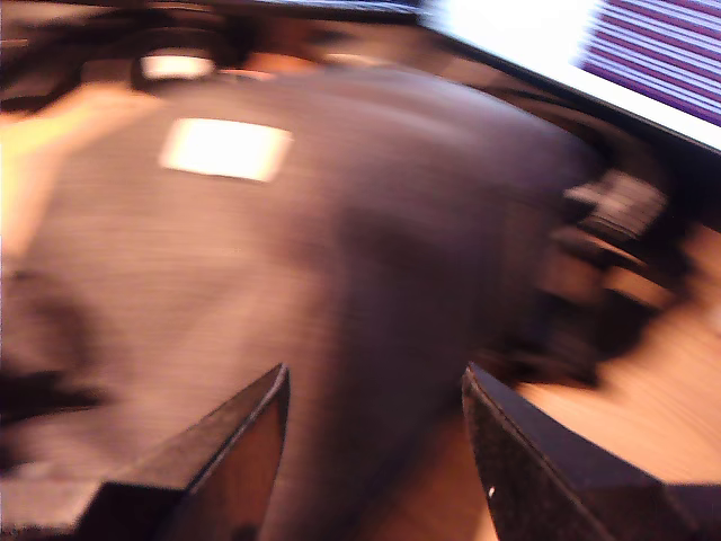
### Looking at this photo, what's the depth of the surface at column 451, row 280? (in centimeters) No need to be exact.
30 cm

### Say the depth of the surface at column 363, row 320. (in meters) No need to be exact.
0.26 m

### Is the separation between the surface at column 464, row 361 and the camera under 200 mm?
Nope

